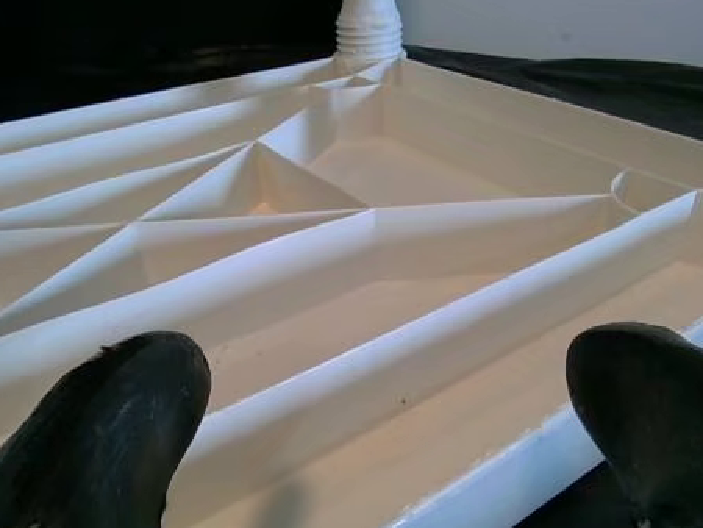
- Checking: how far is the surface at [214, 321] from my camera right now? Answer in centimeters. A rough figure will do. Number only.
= 21
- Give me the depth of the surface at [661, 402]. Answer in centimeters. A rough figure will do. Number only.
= 8
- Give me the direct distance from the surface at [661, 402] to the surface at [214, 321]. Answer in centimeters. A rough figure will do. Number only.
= 16
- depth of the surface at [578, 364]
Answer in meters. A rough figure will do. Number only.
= 0.10
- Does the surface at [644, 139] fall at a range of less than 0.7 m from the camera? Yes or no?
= yes
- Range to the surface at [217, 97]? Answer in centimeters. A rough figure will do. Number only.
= 40
